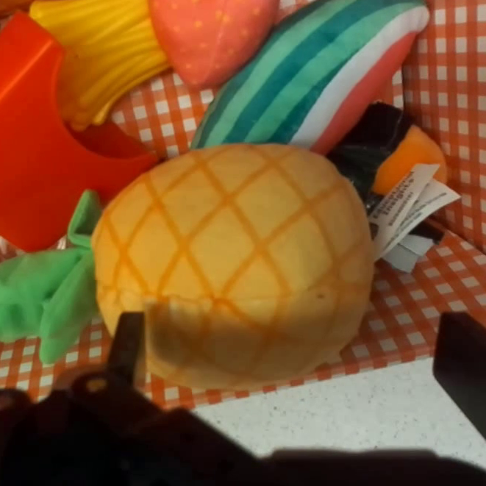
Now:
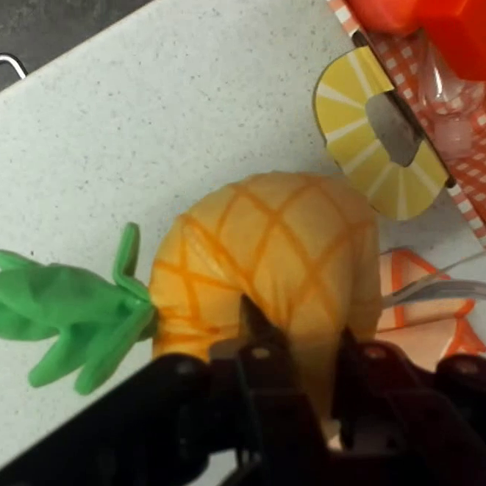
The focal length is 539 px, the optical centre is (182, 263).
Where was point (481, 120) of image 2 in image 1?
hidden
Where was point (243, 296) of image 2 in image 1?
moved
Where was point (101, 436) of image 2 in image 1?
on the gripper
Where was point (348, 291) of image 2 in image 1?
moved
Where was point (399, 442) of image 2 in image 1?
on the gripper
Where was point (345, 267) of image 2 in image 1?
moved
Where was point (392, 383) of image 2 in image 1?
on the gripper
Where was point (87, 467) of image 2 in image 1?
on the gripper
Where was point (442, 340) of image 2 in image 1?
hidden
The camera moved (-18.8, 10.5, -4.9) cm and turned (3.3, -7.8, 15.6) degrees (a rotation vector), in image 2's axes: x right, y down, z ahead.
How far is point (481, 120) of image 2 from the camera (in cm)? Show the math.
Match in image 1: hidden, so can't triangulate
Depth ≈ 32.3 cm
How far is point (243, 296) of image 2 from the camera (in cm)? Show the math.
Match in image 1: it moved, so can't triangulate
Depth ≈ 15.8 cm
